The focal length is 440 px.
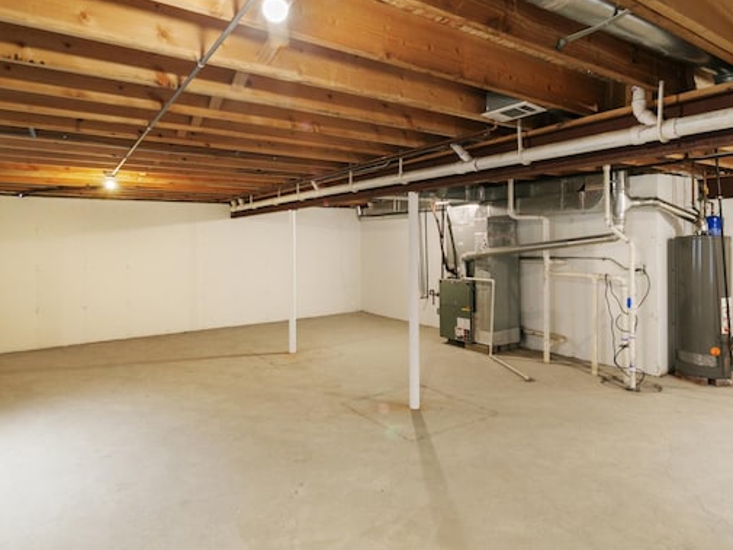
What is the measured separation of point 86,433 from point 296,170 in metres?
2.83

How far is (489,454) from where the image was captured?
288 centimetres

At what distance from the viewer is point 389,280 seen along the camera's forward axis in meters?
8.35

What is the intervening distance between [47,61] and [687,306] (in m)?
5.26

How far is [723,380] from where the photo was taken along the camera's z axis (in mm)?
4292

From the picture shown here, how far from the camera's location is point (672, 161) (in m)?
3.81

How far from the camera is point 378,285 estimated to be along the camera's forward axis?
861 centimetres

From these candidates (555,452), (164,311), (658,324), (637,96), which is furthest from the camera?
(164,311)

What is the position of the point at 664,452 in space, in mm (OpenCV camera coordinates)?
(1917, 1147, 2945)

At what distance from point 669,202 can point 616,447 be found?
2.88 meters

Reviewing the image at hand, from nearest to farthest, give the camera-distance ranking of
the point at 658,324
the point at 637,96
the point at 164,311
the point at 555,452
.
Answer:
the point at 637,96 < the point at 555,452 < the point at 658,324 < the point at 164,311

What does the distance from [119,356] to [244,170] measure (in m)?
3.08

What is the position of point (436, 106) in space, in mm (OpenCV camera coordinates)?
(366, -895, 2388)

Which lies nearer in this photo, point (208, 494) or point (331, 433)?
point (208, 494)

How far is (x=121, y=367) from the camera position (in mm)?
4981

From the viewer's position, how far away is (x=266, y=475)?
262cm

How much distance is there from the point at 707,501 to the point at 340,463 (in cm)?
198

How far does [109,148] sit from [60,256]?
13.0 ft

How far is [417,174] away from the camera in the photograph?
3483mm

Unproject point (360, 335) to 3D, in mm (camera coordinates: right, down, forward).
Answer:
(-100, 922, 6677)

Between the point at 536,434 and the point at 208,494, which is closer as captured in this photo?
the point at 208,494

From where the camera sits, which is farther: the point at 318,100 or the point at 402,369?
the point at 402,369

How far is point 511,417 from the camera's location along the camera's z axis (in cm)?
352
